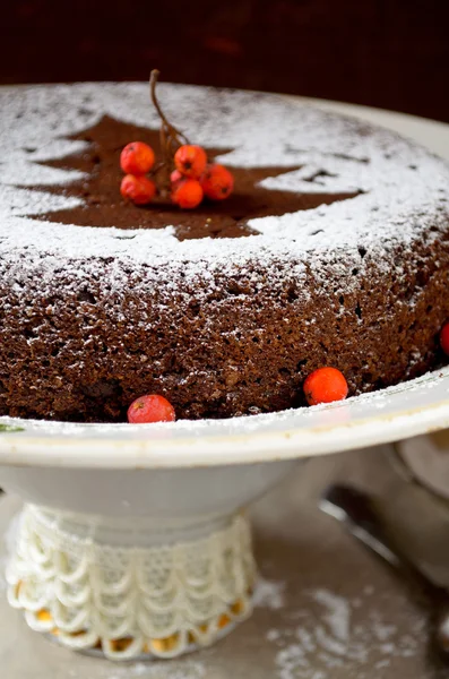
Prompt: Who's farther from the camera here, the glossy red berry at (x=150, y=410) or the lace doily at (x=129, y=587)?
(A) the lace doily
(B) the glossy red berry
Response: (A) the lace doily

Prompt: Given 300 mm, is the red berry cluster at (x=172, y=169) nearer the camera than that?
(A) Yes
(B) No
Response: (B) No

Prompt: The spot at pixel (x=210, y=529) is how far from the camera?
(A) 441 mm
(B) 945 mm
Response: (A) 441 mm

Prompt: what is distance of the spot at pixel (x=270, y=505) to the camera
(A) 523 mm
(B) 249 mm
Response: (A) 523 mm

Prompt: From where this photo was taken, how far away is the spot at pixel (x=72, y=530)?
(A) 434 mm
(B) 2949 mm
(C) 822 mm
(D) 1557 mm
Response: (A) 434 mm

